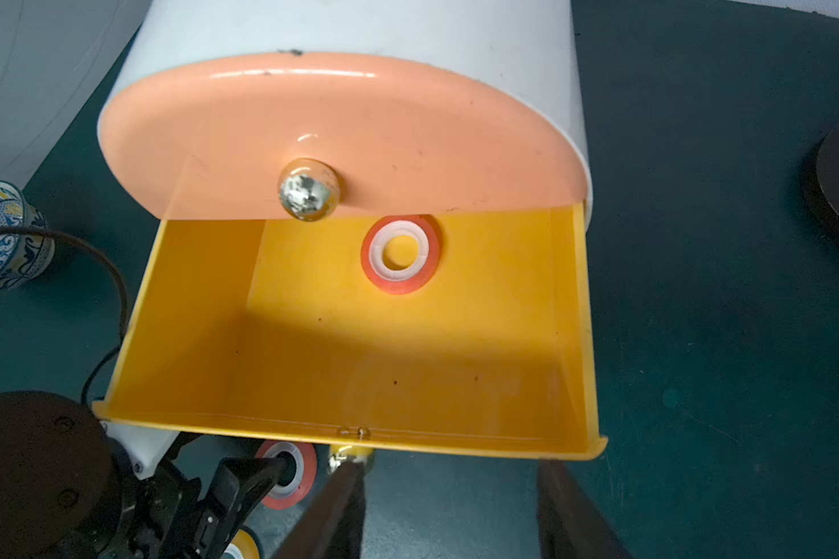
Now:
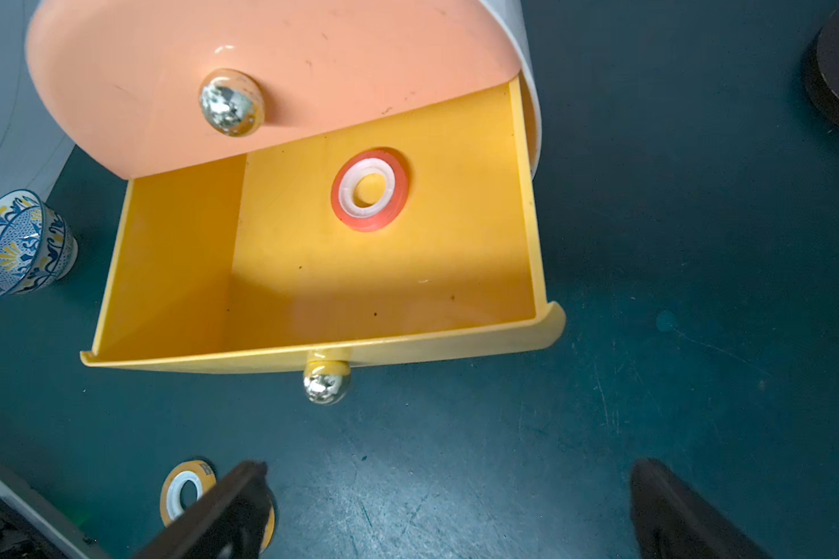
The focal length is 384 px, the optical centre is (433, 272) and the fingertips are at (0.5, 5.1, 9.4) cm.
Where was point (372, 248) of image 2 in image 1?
[397, 312]
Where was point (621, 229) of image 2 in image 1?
[633, 303]
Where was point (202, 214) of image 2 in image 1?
[228, 252]
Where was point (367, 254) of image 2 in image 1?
[391, 317]
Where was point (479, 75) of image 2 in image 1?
[550, 197]
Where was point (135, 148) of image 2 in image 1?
[185, 201]
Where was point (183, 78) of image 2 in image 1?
[265, 159]
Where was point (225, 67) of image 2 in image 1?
[311, 157]
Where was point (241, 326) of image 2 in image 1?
[250, 372]
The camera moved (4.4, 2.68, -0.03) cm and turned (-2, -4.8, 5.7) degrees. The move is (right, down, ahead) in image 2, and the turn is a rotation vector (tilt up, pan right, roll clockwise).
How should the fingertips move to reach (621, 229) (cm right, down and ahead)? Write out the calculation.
In image 1: (633, 303)
Lens distortion: small
Without the rotation = (633, 303) rotated by (2, 4.8, -5.7) degrees = (677, 268)
Shift in x = 677 - 621 = 56 px
Pixels from centre = 677 - 433 = 244 px
Depth = (focal length * move right - pixels from centre * move ahead) / shift = (384 * 4.4 - 244 * (-0.03)) / 56 = (1689.6 - (-7.32)) / 56 = 1696.92 / 56 = 30.3 cm
Right of the camera ~ 14.8 cm
Down from the camera ~ -3.1 cm
From the fingertips = (right, down, depth) - fingertips = (14.8, -3.1, 30.3) - (0.5, 5.1, 9.4) = (14.3, -8.2, 20.9) cm
Between the fingers? no
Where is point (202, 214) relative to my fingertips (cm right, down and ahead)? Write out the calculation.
In image 1: (228, 252)
Lens distortion: small
Without the rotation = (228, 252) rotated by (2, 4.8, -5.7) degrees = (266, 258)
Shift in x = 266 - 202 = 64 px
Pixels from centre = 266 - 433 = -167 px
Depth = (focal length * move right - pixels from centre * move ahead) / shift = (384 * 4.4 - (-167) * (-0.03)) / 64 = (1689.6 - 5.01) / 64 = 1684.59 / 64 = 26.3 cm
Right of the camera ~ -15.9 cm
Down from the camera ~ -3.7 cm
From the fingertips = (right, down, depth) - fingertips = (-15.9, -3.7, 26.3) - (0.5, 5.1, 9.4) = (-16.4, -8.8, 16.9) cm
Between the fingers? no
